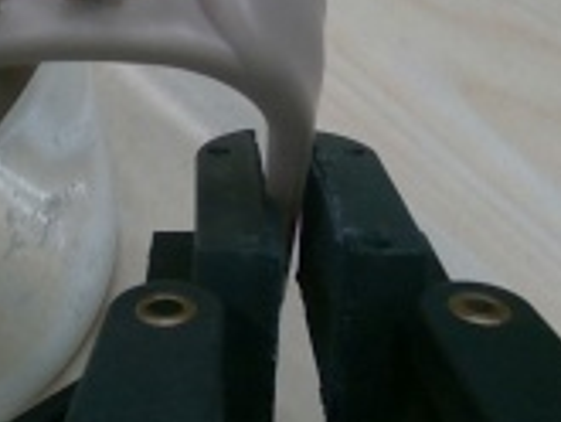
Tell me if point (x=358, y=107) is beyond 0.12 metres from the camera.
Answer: Yes
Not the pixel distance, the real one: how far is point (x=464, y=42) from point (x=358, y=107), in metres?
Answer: Straight line: 0.032 metres.
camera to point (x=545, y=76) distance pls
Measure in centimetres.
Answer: Somewhere near 17.2 centimetres.
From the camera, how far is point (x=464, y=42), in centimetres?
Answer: It's 17.4 centimetres away.
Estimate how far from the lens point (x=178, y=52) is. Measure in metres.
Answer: 0.072 metres from the camera.
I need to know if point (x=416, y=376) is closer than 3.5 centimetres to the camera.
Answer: No
